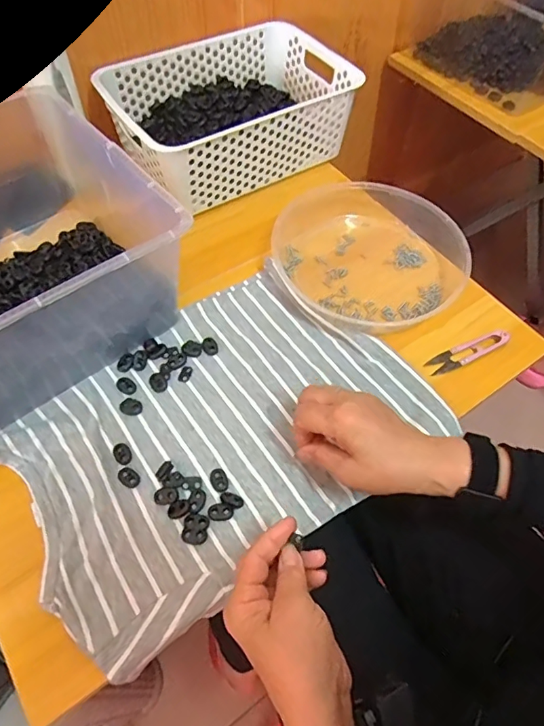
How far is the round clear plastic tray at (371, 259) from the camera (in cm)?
59.1
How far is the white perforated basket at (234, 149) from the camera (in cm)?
66.8
